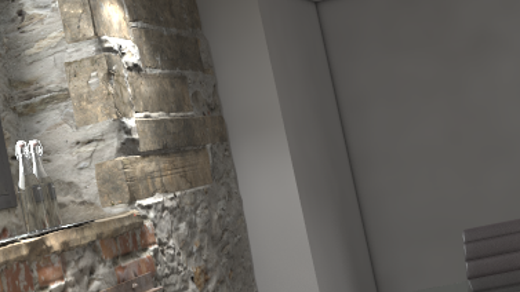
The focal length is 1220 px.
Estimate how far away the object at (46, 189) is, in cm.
396.0
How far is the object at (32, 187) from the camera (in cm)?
386.9
